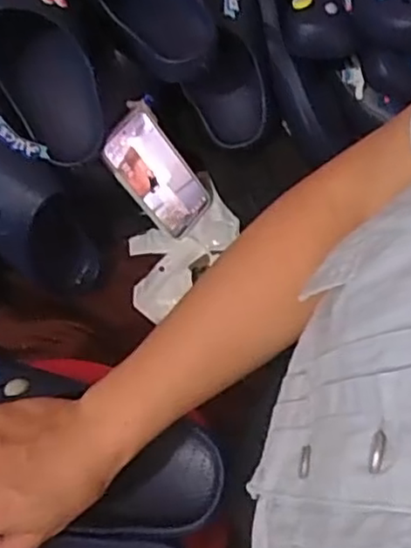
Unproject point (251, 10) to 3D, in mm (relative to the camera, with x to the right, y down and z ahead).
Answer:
(59, -325, 812)

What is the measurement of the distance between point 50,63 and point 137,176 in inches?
6.59

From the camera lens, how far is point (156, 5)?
2.477 feet

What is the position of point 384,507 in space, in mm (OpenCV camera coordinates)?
(62, 81, 223)

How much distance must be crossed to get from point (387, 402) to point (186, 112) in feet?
2.138

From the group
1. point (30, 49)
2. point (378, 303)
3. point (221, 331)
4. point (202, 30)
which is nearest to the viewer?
point (378, 303)

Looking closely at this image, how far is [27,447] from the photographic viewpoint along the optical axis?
44.0cm

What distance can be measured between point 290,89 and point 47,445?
0.580 m

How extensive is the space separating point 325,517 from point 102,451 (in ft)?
0.708

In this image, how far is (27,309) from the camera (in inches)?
32.53

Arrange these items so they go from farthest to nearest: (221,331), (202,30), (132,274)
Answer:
(132,274) → (202,30) → (221,331)

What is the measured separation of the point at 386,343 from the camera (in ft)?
0.791

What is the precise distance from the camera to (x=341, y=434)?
257mm

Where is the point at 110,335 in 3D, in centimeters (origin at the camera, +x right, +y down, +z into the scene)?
(-11.9, 7.9, 85.6)

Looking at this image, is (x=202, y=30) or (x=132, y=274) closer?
(x=202, y=30)

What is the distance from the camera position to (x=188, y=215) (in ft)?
2.899

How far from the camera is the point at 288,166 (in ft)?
2.893

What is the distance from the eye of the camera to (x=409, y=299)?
9.37 inches

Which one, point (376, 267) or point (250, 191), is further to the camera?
point (250, 191)

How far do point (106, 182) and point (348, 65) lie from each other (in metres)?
0.372

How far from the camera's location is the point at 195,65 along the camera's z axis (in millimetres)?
716

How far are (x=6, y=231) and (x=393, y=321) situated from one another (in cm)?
57.6

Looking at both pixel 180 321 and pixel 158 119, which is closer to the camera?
pixel 180 321
